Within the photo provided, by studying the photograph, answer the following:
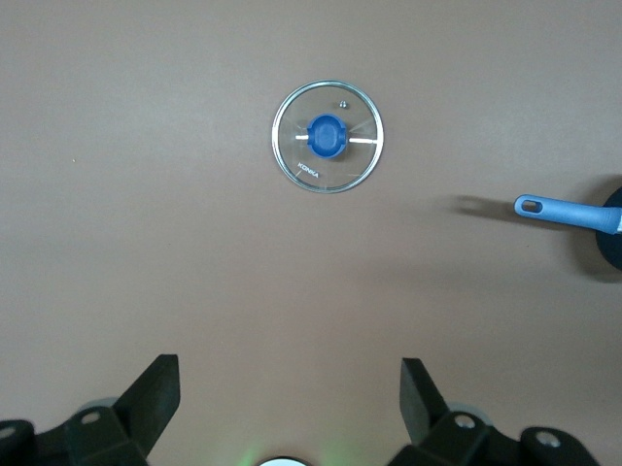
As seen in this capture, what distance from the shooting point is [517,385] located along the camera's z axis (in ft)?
2.145

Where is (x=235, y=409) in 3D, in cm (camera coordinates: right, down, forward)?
(-14.4, 31.7, 68.9)

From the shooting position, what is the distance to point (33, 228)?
63.9cm

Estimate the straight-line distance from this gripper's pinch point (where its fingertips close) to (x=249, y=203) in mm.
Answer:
476

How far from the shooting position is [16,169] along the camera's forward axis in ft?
2.036

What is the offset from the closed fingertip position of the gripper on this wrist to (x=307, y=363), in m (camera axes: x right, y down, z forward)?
(-0.001, 0.161, 0.501)

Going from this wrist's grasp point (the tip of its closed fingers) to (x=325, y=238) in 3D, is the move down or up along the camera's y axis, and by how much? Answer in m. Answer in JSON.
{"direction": "up", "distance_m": 0.060}

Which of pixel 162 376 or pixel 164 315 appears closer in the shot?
pixel 162 376

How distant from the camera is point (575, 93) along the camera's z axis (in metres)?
0.562

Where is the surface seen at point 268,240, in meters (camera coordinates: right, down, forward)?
(-0.075, 0.005, 0.625)

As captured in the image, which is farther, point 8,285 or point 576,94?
point 8,285

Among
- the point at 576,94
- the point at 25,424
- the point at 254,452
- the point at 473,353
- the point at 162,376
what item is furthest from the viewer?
the point at 254,452

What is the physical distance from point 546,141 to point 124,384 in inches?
32.76

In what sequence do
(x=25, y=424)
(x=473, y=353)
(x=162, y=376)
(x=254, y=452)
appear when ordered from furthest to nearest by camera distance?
1. (x=254, y=452)
2. (x=473, y=353)
3. (x=162, y=376)
4. (x=25, y=424)

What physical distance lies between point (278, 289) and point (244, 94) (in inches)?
12.59

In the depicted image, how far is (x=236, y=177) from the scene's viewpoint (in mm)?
608

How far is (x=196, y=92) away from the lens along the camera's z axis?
585 millimetres

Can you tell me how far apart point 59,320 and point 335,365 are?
1.643 ft

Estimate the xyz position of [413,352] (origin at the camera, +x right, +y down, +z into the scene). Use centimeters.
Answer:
(17.2, 20.1, 65.1)

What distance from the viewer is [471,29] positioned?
0.551m

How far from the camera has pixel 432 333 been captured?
2.110ft

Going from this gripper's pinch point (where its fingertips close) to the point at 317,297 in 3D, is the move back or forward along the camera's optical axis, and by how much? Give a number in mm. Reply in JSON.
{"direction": "forward", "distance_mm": 477}

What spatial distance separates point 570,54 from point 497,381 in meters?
0.535

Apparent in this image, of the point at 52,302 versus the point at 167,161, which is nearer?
the point at 167,161

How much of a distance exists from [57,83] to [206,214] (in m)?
0.308

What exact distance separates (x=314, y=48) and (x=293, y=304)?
41.0cm

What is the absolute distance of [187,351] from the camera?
26.44 inches
